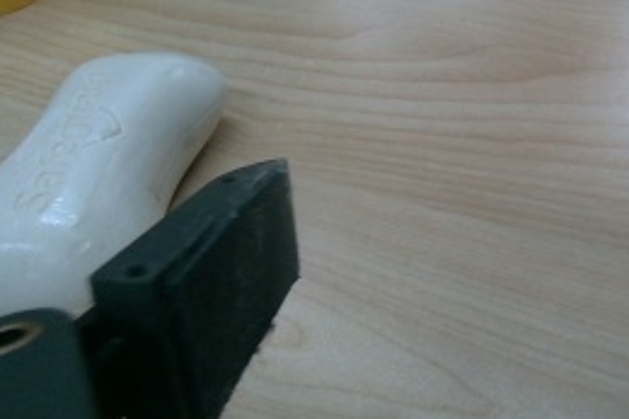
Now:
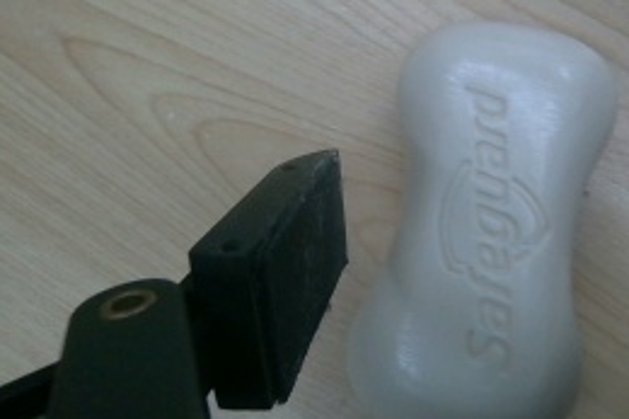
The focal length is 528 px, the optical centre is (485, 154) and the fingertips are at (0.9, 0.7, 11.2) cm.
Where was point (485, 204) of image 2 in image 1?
[70, 122]
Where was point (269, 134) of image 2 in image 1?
out of view
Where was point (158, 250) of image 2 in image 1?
out of view
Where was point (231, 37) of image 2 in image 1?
out of view
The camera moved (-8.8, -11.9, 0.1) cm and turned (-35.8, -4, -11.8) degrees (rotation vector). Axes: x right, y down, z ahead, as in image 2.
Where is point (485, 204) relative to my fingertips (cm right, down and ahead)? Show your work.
Match in image 1: (70, 122)
Lens distortion: small
With the camera's turn undone = (70, 122) rotated by (35.8, 4, 11.8) degrees = (56, -382)
Parallax in y = -382 - 204 = -586 px
Pixels from centre = -382 - 154 = -536 px
Depth = (focal length * move down - pixels from centre * move ahead) / parallax = (528 * (-11.9) - (-536) * 0.1) / (-586) = (-6283.2 - (-53.6)) / (-586) = -6229.6 / (-586) = 10.6 cm
Right of the camera = (x - centre x) * depth / focal length = (485 - 485) * 10.6 / 528 = 0.0 cm
Down from the camera = (y - centre y) * depth / focal length = (204 - 154) * 10.6 / 528 = 1.0 cm
Offset = (right, down, depth) - fingertips = (0.0, 1.0, 10.6) - (0.9, 0.7, 11.2) = (-0.9, 0.3, -0.6) cm
Between the fingers? yes
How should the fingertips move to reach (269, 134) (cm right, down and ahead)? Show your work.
Match in image 1: out of view, so can't triangulate
Depth by eye: about 14.1 cm
Right of the camera = (x - centre x) * depth / focal length = (269 - 485) * 14.1 / 528 = -5.8 cm
Down from the camera = (y - centre y) * depth / focal length = (134 - 154) * 14.1 / 528 = -0.5 cm
Offset = (right, down, depth) - fingertips = (-5.8, -0.5, 14.1) - (0.9, 0.7, 11.2) = (-6.7, -1.2, 2.9) cm
Between the fingers? no
